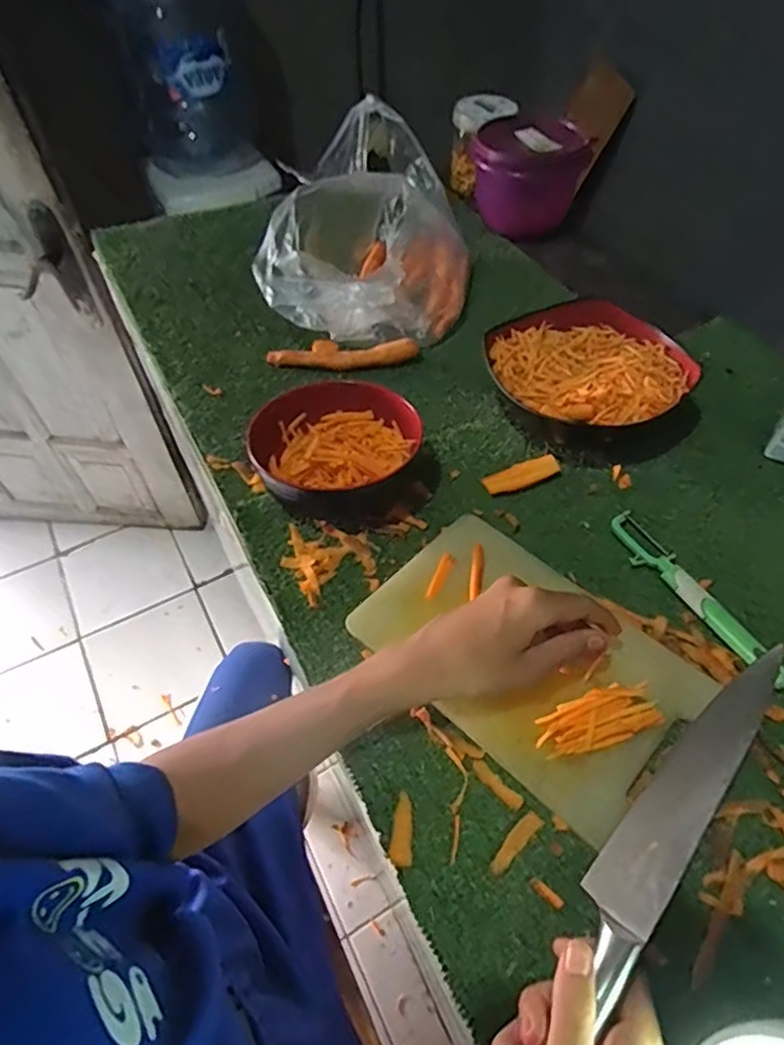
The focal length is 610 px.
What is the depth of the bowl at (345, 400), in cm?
54.3
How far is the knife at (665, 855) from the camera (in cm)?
33.1
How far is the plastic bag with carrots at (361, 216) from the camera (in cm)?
68.2
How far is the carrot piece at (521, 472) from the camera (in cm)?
55.6
